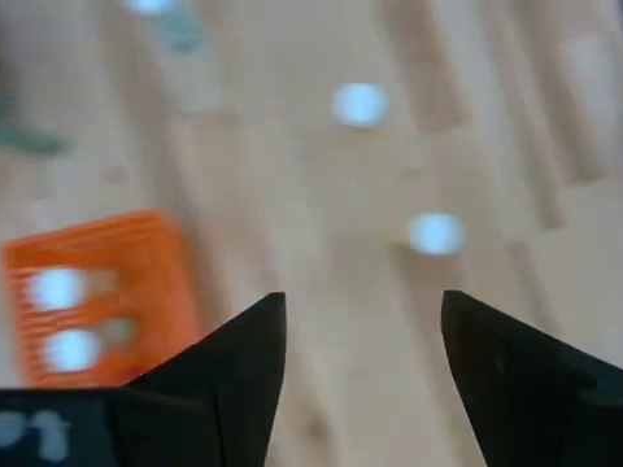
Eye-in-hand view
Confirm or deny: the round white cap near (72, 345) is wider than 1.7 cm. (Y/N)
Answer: Y
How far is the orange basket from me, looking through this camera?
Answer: around 31.7 cm
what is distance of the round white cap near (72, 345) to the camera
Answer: around 25.9 cm
